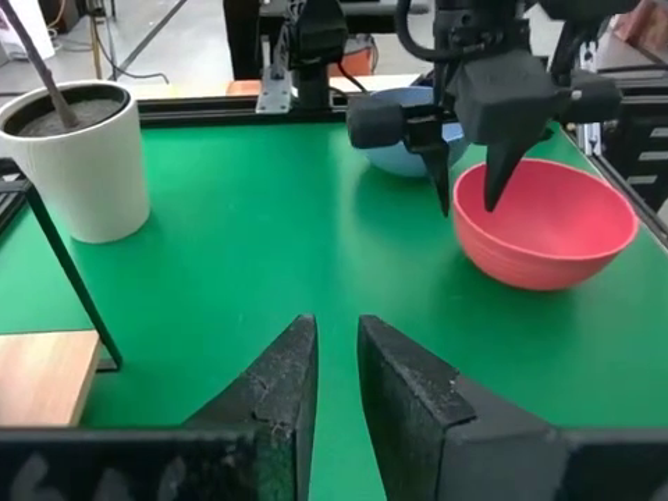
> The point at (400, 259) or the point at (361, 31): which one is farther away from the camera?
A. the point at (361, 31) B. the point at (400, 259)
A.
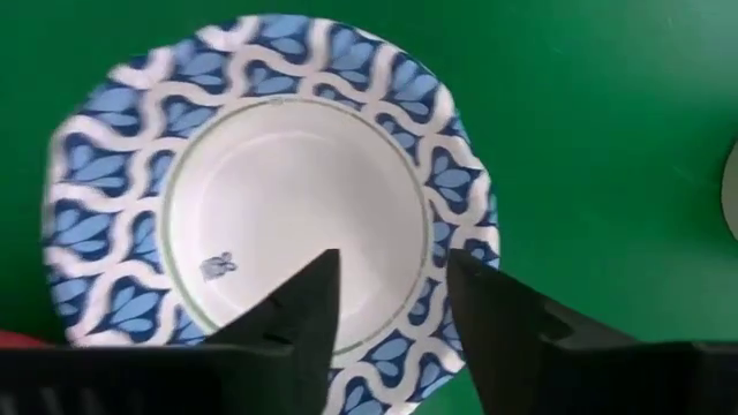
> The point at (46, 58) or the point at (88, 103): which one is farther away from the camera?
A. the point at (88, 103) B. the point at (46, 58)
B.
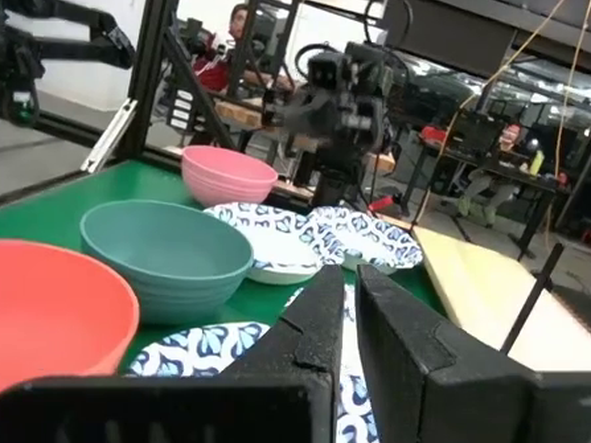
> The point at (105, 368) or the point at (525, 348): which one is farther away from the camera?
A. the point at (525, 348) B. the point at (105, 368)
A.
